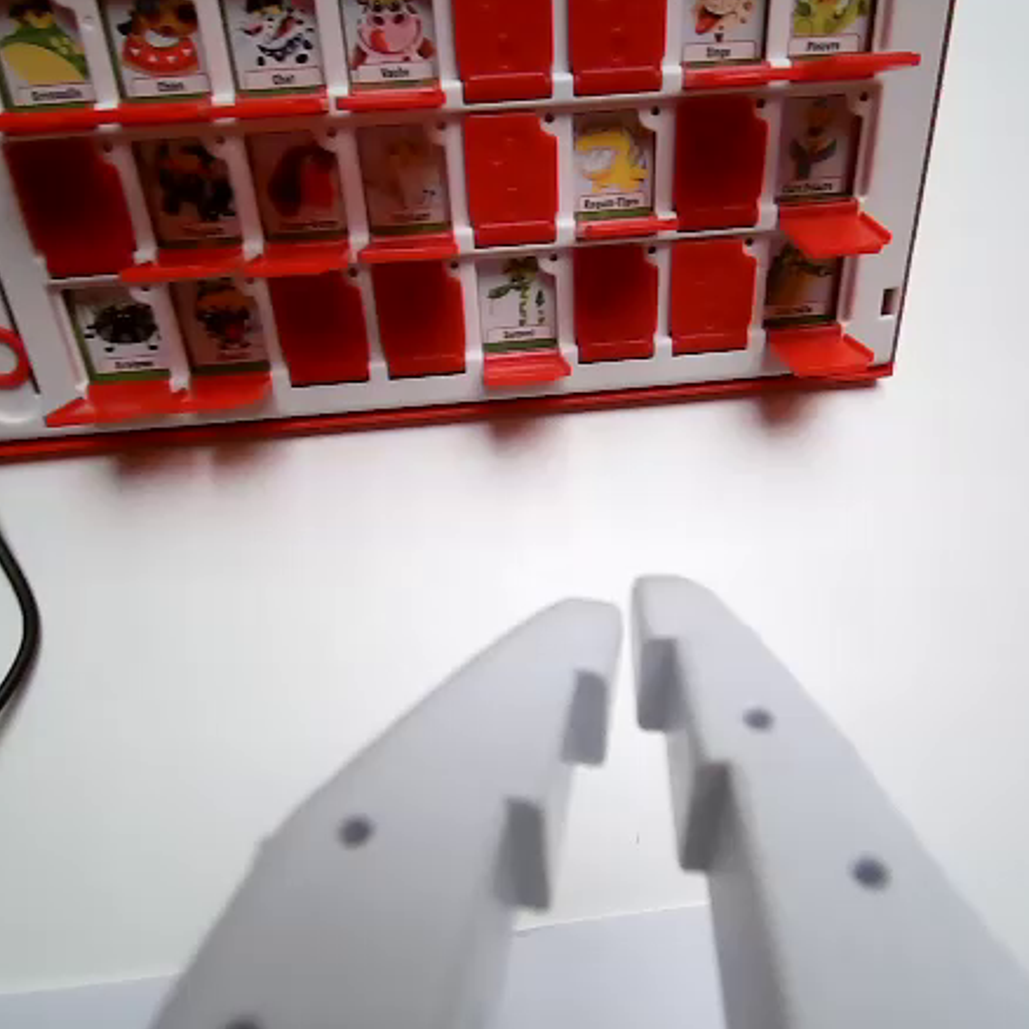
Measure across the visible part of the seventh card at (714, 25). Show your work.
Physical size ≈ 2.3 cm
Endpoints: (684, 25), (764, 25)
Apparent size = 764 - 684 = 80 px
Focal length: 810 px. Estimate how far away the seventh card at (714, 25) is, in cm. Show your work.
Depth = focal length * physical size / apparent size = 810 * 2.3 / 80 = 23.3 cm
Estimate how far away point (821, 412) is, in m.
0.286
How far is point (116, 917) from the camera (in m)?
0.219
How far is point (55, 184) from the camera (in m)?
0.230
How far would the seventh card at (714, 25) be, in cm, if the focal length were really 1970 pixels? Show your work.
Depth = focal length * physical size / apparent size = 1970 * 2.3 / 80 = 56.6 cm
